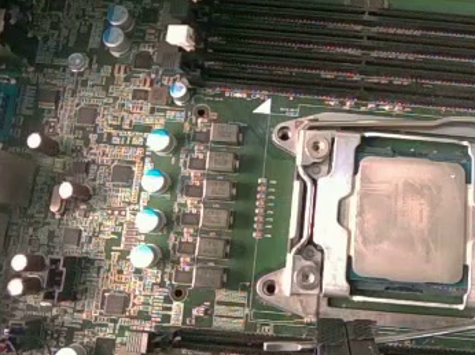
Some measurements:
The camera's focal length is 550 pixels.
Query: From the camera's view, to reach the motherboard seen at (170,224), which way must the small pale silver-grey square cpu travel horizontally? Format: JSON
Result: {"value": "left"}
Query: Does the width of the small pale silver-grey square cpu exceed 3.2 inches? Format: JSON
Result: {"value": false}
